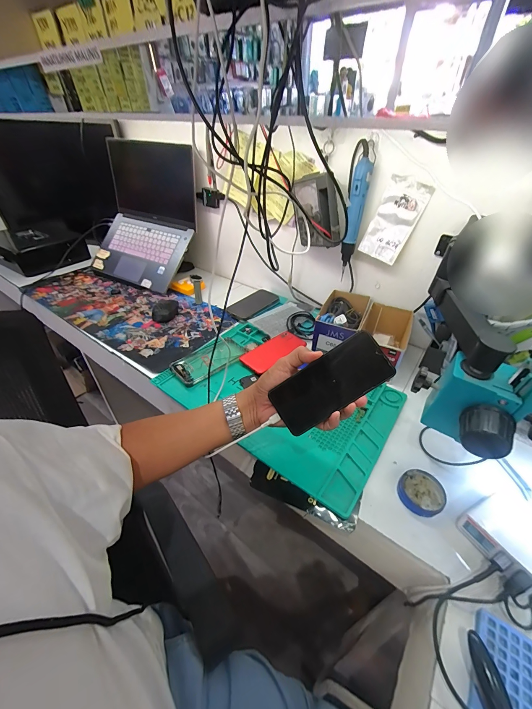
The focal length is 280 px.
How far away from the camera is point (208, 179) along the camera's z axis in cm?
78.8

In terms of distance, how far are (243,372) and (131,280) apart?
0.574 meters

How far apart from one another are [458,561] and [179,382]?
1.738 ft

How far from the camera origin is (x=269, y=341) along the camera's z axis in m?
0.691

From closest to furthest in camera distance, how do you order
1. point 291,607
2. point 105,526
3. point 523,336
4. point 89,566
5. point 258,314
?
point 89,566, point 105,526, point 523,336, point 258,314, point 291,607

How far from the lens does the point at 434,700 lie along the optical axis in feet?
0.896

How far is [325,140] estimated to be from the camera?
23.70 inches

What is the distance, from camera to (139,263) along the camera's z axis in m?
0.934

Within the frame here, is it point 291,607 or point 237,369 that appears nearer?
point 237,369

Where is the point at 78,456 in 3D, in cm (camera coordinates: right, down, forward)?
(-18.7, 10.2, 28.2)

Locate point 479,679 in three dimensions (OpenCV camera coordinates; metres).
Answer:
(0.210, 0.320, 0.277)

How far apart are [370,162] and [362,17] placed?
27.0cm

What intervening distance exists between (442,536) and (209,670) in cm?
36.6

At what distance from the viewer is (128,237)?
3.208 ft

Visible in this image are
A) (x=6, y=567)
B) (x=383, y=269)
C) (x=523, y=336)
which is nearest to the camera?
(x=6, y=567)

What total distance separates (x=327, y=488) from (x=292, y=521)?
0.793m

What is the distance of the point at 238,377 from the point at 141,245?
0.620 metres

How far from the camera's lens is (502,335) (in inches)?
15.20

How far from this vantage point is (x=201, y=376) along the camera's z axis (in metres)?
0.594

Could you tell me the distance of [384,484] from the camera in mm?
435

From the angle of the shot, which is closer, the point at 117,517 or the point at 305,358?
the point at 117,517

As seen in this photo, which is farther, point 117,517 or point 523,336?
point 523,336

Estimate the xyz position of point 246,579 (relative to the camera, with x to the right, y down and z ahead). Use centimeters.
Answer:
(-6.7, 76.7, 96.3)
